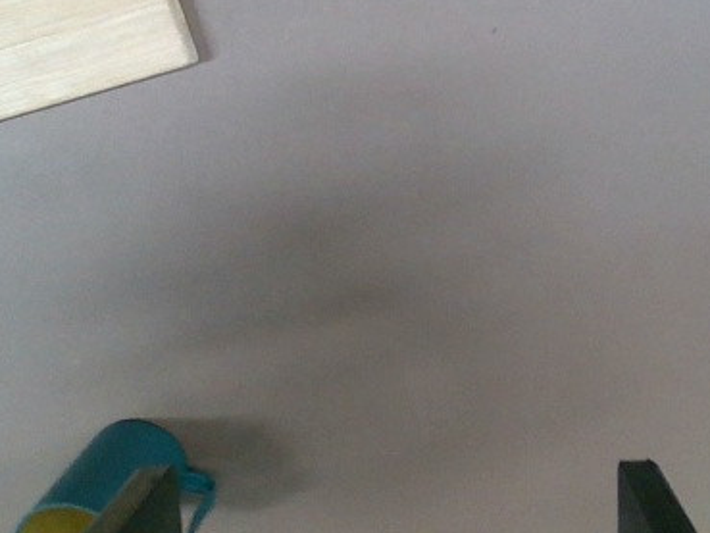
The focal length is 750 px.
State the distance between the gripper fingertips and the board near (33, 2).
About 17.2 inches straight-line.
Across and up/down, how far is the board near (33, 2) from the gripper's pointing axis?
The gripper should go 9.9 inches left and 5.8 inches up.
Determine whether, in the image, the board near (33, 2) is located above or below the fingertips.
The board near (33, 2) appears above the fingertips in the image.
